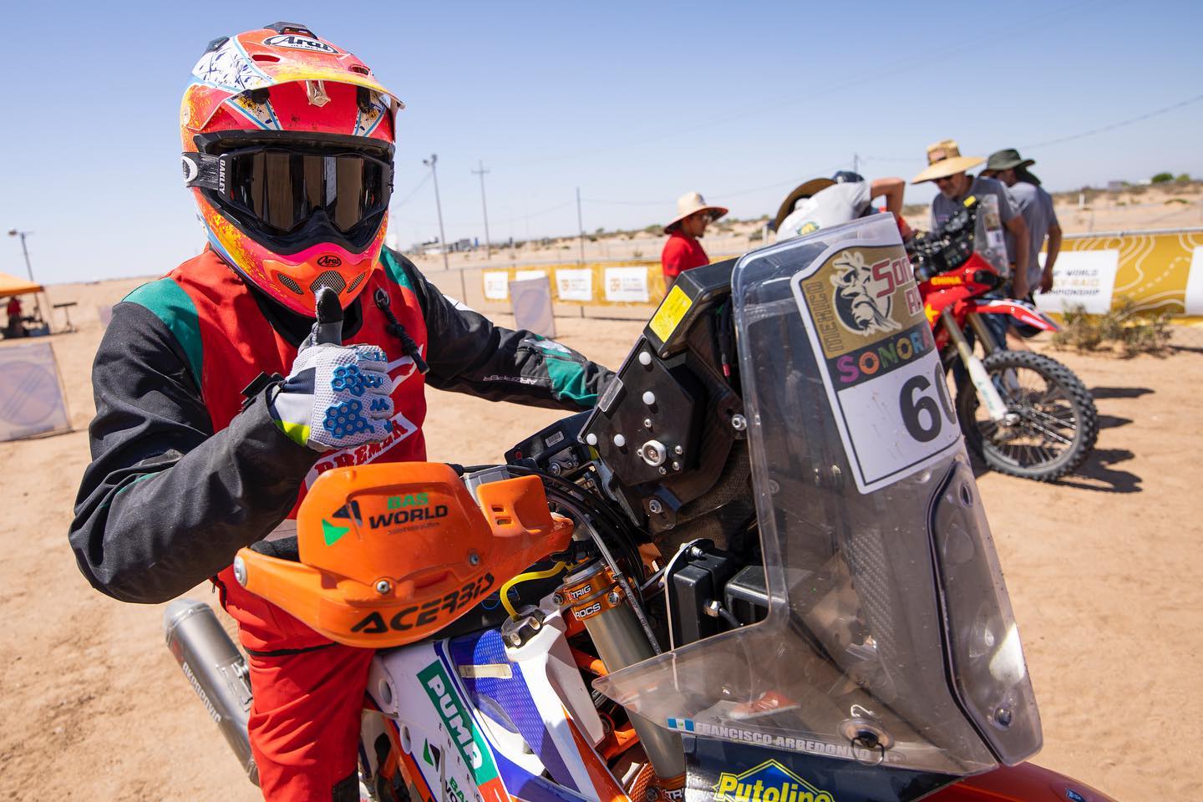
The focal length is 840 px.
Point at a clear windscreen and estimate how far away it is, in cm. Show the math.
Location: (855, 533)
Edge pixels: (831, 230), (870, 758)
Size in pixels = √((870 - 831)² + (758 - 230)²) = 529 px
Physical size ≈ 53.3 cm
Depth = focal length · physical size / size in pixels = 840 · 53.3 / 529 = 84.6 cm
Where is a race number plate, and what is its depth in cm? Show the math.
Location: (877, 360)
Edge pixels: (844, 244), (908, 473)
Size in pixels = √((908 - 844)² + (473 - 244)²) = 238 px
Physical size ≈ 23.8 cm
Depth = focal length · physical size / size in pixels = 840 · 23.8 / 238 = 84.0 cm
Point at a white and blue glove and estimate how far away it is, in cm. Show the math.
Location: (333, 388)
Edge pixels: (332, 449), (333, 293)
Size in pixels = √((333 - 332)² + (449 - 293)²) = 156 px
Physical size ≈ 15.4 cm
Depth = focal length · physical size / size in pixels = 840 · 15.4 / 156 = 82.9 cm
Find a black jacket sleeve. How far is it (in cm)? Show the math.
Location: (172, 471)
Edge pixels: (144, 308), (186, 589)
Size in pixels = √((186 - 144)² + (589 - 308)²) = 284 px
Physical size ≈ 30.1 cm
Depth = focal length · physical size / size in pixels = 840 · 30.1 / 284 = 89.0 cm
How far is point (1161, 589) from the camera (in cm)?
258.7
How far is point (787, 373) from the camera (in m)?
0.842
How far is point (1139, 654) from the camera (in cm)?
227.5
